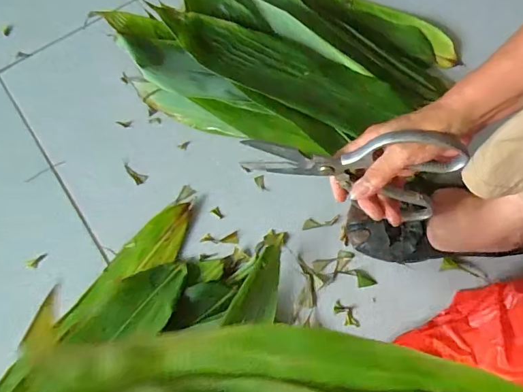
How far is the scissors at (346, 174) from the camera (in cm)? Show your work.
Edge pixels: (241, 167), (469, 154)
True size parallel to the image plane ~ 21.8 cm
Size in pixels = sqrt((469 - 241)**2 + (167 - 154)**2) = 228 px
Focal length ~ 420 px
Distance = focal length * true size / size in pixels = 420 * 21.8 / 228 = 40.2 cm
